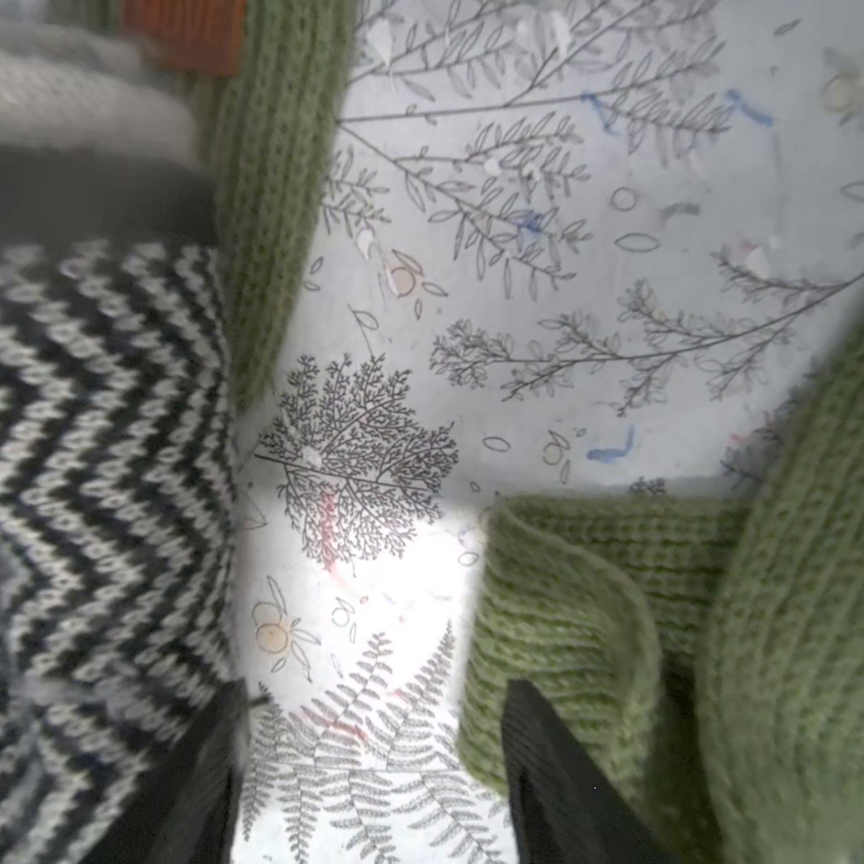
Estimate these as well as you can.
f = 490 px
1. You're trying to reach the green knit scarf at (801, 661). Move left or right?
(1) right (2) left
1
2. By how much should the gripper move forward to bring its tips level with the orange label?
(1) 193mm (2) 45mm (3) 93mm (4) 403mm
3
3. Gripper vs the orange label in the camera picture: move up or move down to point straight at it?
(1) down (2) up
2
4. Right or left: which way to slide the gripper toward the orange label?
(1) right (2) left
2
